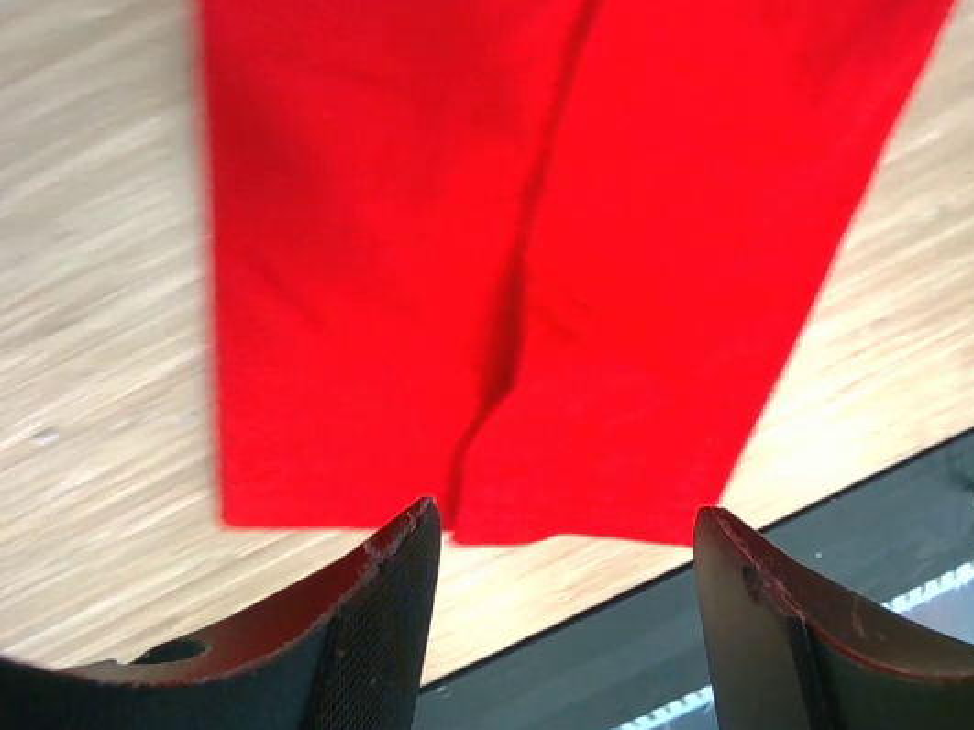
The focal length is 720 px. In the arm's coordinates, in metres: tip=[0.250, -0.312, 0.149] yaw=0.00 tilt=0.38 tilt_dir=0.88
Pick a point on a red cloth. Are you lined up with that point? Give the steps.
Red cloth: at (532, 221)
Spot straight below the gripper: (482, 281)
Error right in the picture ≈ 0.019 m
Error up in the picture ≈ 0.021 m
Picture right, in the arm's axes = (cos(yaw), sin(yaw)) = (cos(0.00), sin(0.00)) = (1.000, 0.000)
Picture up, in the arm's axes = (-sin(yaw), cos(yaw)) = (0.000, 1.000)
Move = error right × picture right + error up × picture up = 0.019 × (1.000, 0.000) + 0.021 × (0.000, 1.000) = (0.019, 0.021) m
New position = tip + move = (0.250, -0.312) + (0.019, 0.021) = (0.269, -0.291) m
Length of the move = √(0.019² + 0.021²) = 0.028 m
Lined up (within 0.02 m)? 0.028 ≥ 0.02, so no
